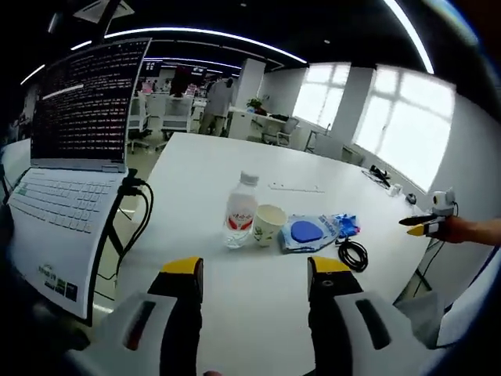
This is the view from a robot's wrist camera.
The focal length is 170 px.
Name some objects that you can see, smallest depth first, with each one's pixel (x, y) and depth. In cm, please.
- clear plastic water bottle: [242, 204], 29.2 cm
- paper cup: [268, 218], 35.2 cm
- coiled black cable: [358, 265], 35.8 cm
- blue wet wipes pack: [301, 233], 43.0 cm
- office chair: [137, 128], 195.5 cm
- office chair: [176, 117], 219.8 cm
- office chair: [281, 138], 332.1 cm
- green potted plant: [255, 104], 354.3 cm

